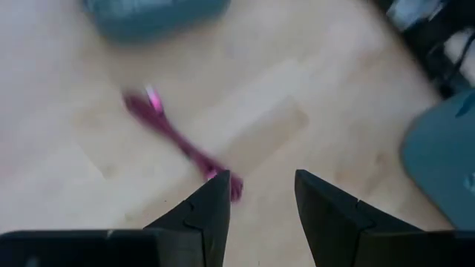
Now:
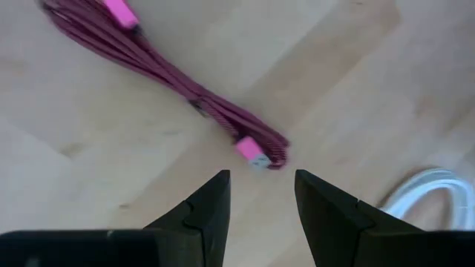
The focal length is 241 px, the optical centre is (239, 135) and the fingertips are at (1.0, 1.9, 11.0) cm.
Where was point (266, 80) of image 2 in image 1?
[230, 144]
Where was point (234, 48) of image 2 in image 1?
[212, 126]
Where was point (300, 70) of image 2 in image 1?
[250, 141]
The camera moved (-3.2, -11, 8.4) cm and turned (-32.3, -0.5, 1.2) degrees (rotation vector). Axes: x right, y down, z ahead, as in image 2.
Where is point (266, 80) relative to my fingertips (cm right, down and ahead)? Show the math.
Match in image 1: (230, 144)
Lens distortion: small
Corrected for the turn = (230, 144) rotated by (32.3, 0.5, -1.2) degrees = (230, -5)
Disparity in y = -5 − 80 = -85 px
Pixels from centre = -5 − 135 = -140 px
Depth = (focal length × move down − pixels from centre × move ahead) / disparity = (241 × (-11) − (-140) × 8.4) / (-85) = (-2651 − (-1176)) / (-85) = -1475 / (-85) = 17.4 cm
Right of the camera = (x − centre x) × depth / focal length = (266 − 239) × 17.4 / 241 = 1.9 cm
Down from the camera = (y − centre y) × depth / focal length = (80 − 135) × 17.4 / 241 = -4.0 cm
From the fingertips = (right, down, depth) − fingertips = (1.9, -4.0, 17.4) − (1.0, 1.9, 11.0) = (0.9, -5.9, 6.4) cm
Would closing now pinch that exact spot? no
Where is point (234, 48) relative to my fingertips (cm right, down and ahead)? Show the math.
Match in image 1: (212, 126)
Lens distortion: small
Corrected for the turn = (212, 126) rotated by (32.3, 0.5, -1.2) degrees = (207, -29)
Disparity in y = -29 − 48 = -77 px
Pixels from centre = -29 − 135 = -164 px
Depth = (focal length × move down − pixels from centre × move ahead) / disparity = (241 × (-11) − (-164) × 8.4) / (-77) = (-2651 − (-1377.6)) / (-77) = -1273.4 / (-77) = 16.5 cm
Right of the camera = (x − centre x) × depth / focal length = (234 − 239) × 16.5 / 241 = -0.3 cm
Down from the camera = (y − centre y) × depth / focal length = (48 − 135) × 16.5 / 241 = -6.0 cm
From the fingertips = (right, down, depth) − fingertips = (-0.3, -6.0, 16.5) − (1.0, 1.9, 11.0) = (-1.3, -7.9, 5.5) cm
Would closing now pinch that exact spot? no
